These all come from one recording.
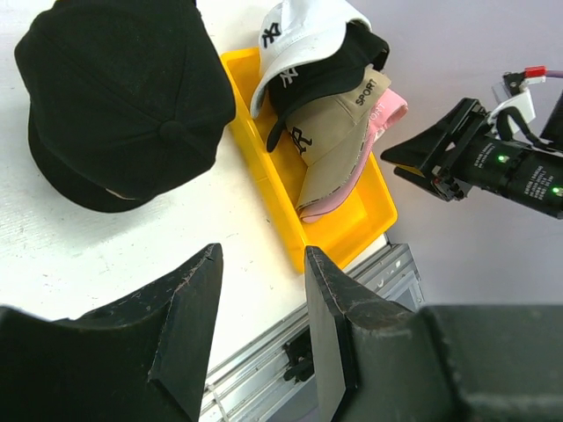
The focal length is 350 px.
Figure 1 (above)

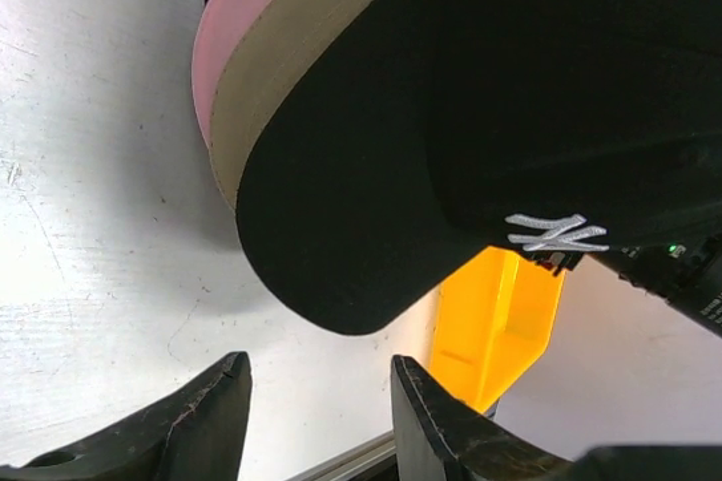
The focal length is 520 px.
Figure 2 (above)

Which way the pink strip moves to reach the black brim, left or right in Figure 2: right.
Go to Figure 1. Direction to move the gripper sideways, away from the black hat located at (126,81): right.
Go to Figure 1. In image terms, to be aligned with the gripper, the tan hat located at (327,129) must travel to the left.
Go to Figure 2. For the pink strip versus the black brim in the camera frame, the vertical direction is up.
